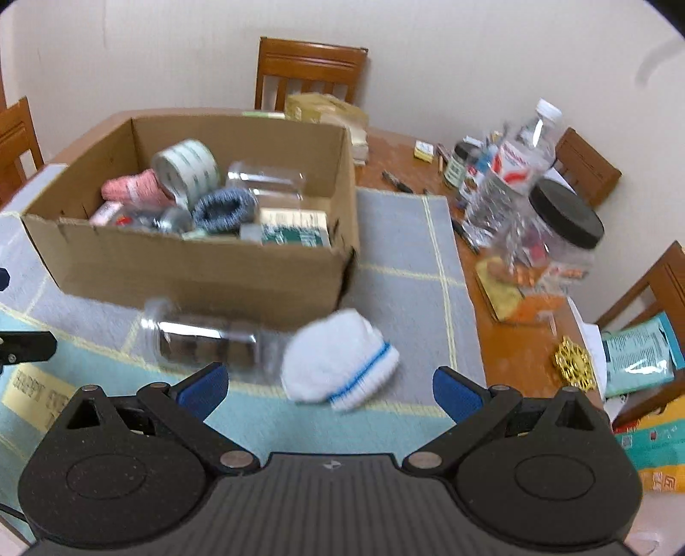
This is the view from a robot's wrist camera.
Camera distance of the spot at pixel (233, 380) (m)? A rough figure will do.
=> approximately 0.23 meters
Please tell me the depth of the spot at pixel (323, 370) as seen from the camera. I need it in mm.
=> approximately 216 millimeters
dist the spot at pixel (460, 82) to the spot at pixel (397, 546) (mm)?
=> approximately 1305 millimeters
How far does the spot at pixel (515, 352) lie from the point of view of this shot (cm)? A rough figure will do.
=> approximately 30 centimeters
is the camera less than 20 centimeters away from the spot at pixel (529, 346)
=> no
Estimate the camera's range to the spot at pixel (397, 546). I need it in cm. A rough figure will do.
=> approximately 3 centimeters
